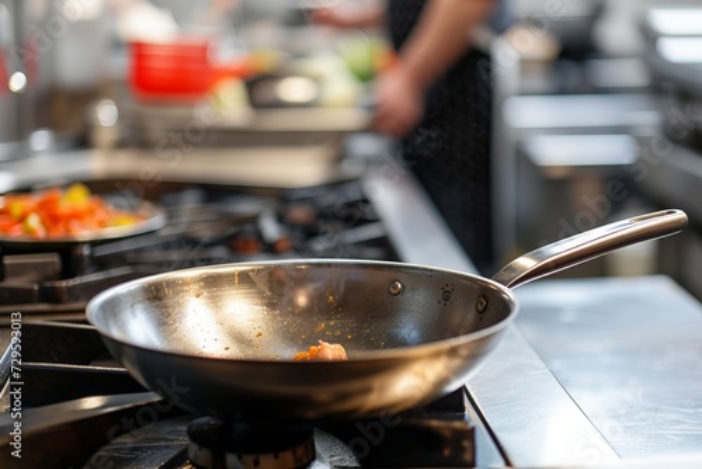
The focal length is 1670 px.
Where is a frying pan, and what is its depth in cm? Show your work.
Pixel: (327, 302)
Endpoints: (117, 357), (685, 222)
Size in pixels = √((685 − 117)² + (357 − 222)²) = 584 px
Actual size ≈ 39.7 cm
Depth = focal length × actual size / size in pixels = 1670 × 39.7 / 584 = 113.5 cm
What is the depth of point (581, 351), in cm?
135.8
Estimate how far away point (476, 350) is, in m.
1.008
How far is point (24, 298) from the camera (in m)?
1.423
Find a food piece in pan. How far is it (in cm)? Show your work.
Pixel: (323, 353)
Endpoints: (295, 354), (346, 351)
Size in pixels = √((346 − 295)² + (354 − 351)²) = 51 px
Actual size ≈ 3.3 cm
Depth = focal length × actual size / size in pixels = 1670 × 3.3 / 51 = 108.1 cm
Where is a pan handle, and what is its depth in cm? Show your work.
Pixel: (590, 246)
Endpoints: (493, 278), (684, 214)
Size in pixels = √((684 − 493)² + (278 − 214)²) = 201 px
Actual size ≈ 14.0 cm
Depth = focal length × actual size / size in pixels = 1670 × 14.0 / 201 = 116.3 cm
